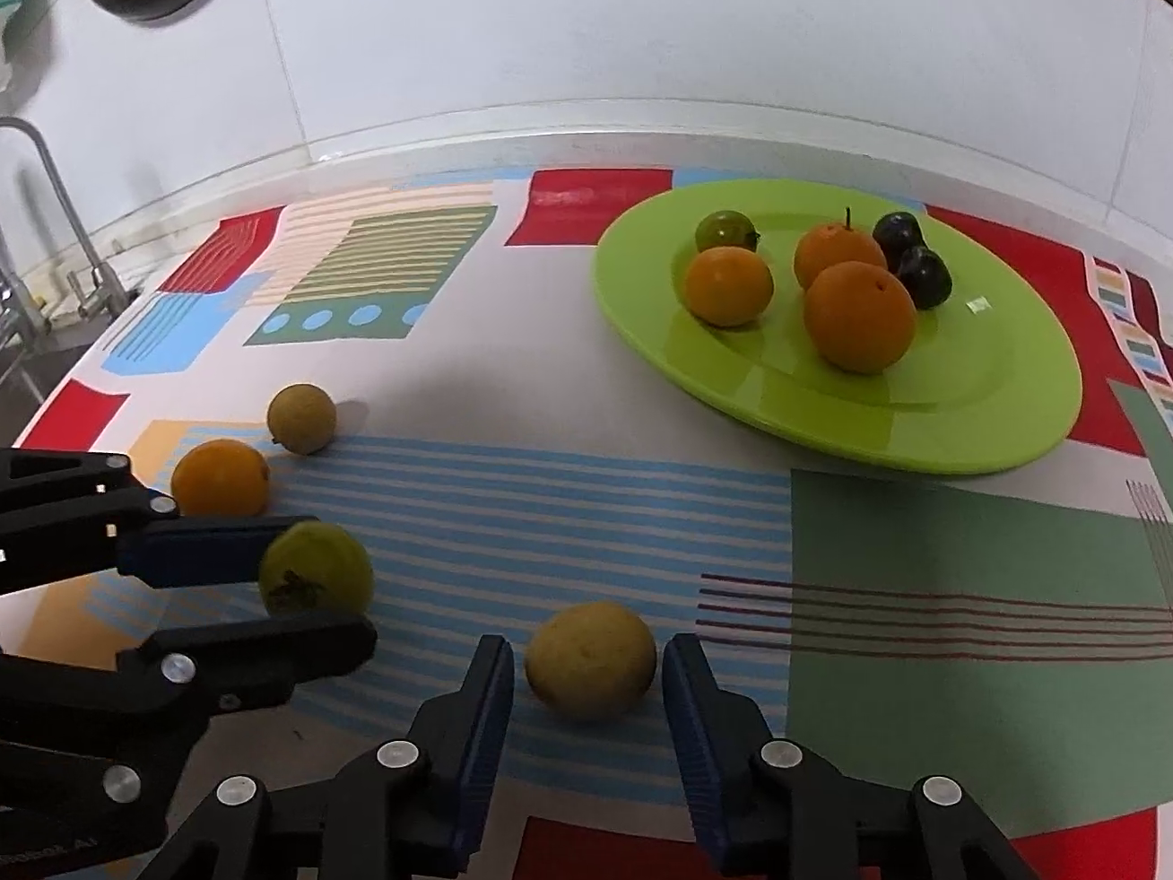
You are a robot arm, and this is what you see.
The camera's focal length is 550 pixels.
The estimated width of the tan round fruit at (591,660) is 0.028 metres.
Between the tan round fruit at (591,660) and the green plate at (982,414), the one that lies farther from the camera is the green plate.
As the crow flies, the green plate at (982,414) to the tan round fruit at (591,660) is 0.153 metres.
